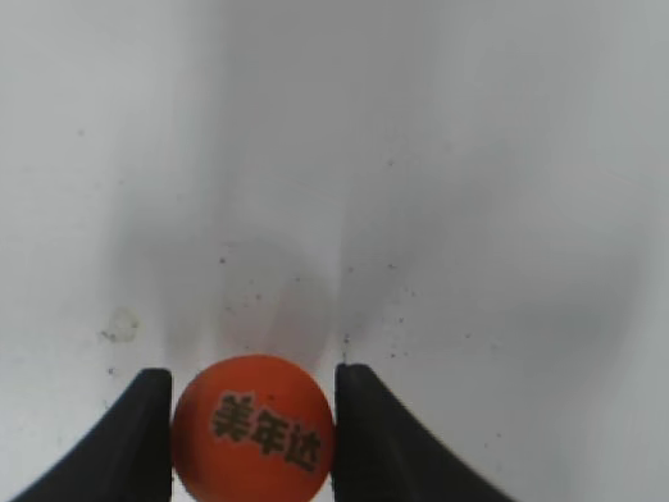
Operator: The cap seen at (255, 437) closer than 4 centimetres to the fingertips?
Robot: Yes.
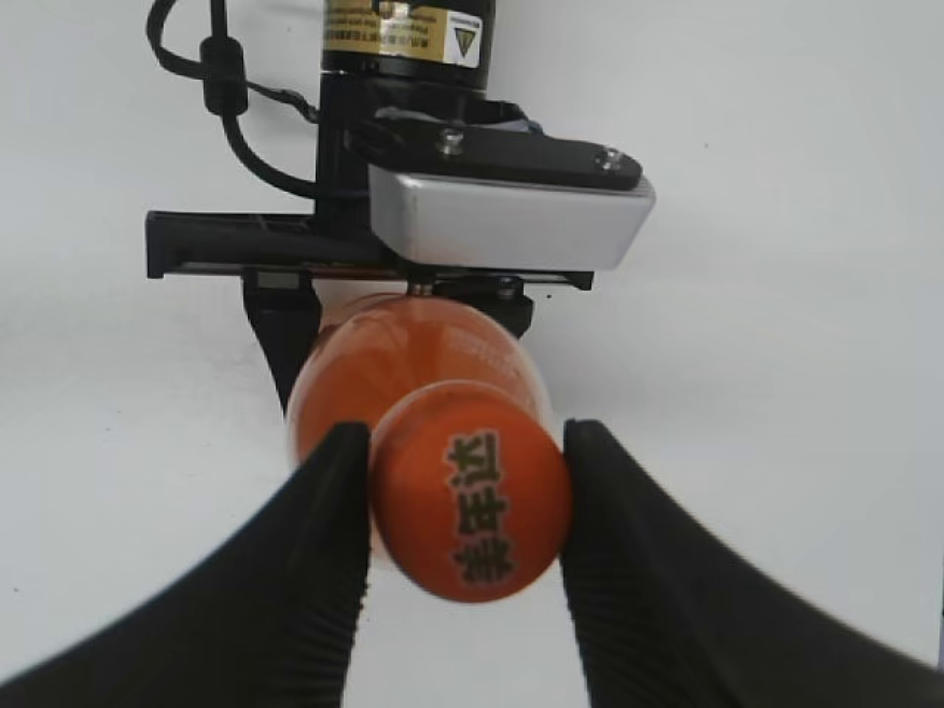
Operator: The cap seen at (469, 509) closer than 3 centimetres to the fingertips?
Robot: Yes.
